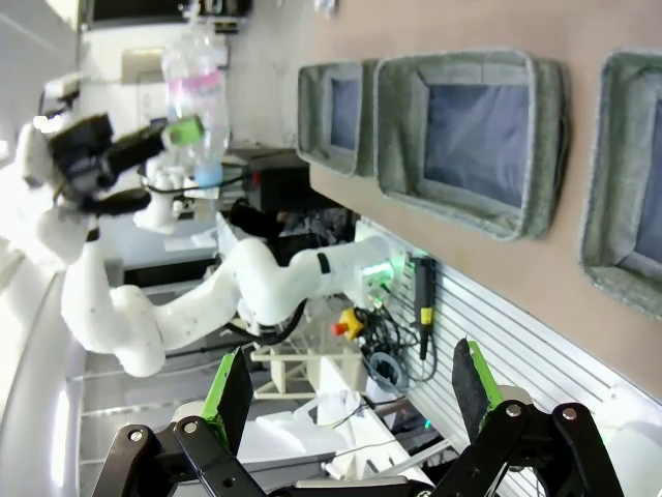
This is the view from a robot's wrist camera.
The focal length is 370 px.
In this picture, how far from the camera is the spot at pixel x=224, y=19, in metres? -> In camera coordinates, the spot at pixel x=224, y=19 has a depth of 4.75 m.
Find the distance between the spot at pixel x=584, y=100 and the camera. Answer in metres. -> The distance between the camera and the spot at pixel x=584, y=100 comes out to 0.33 m.
what depth is the spot at pixel x=99, y=419 at
Answer in metres. -> By my estimate, the spot at pixel x=99, y=419 is 2.77 m from the camera.
Distance of the spot at pixel x=99, y=419 relative to the spot at pixel x=224, y=19, in metres? -> The estimated distance from the spot at pixel x=99, y=419 to the spot at pixel x=224, y=19 is 5.40 m.
For the spot at pixel x=149, y=47 and the spot at pixel x=294, y=177, which is farther from the camera? -> Of the pair the spot at pixel x=149, y=47 and the spot at pixel x=294, y=177, the one farther out is the spot at pixel x=149, y=47.
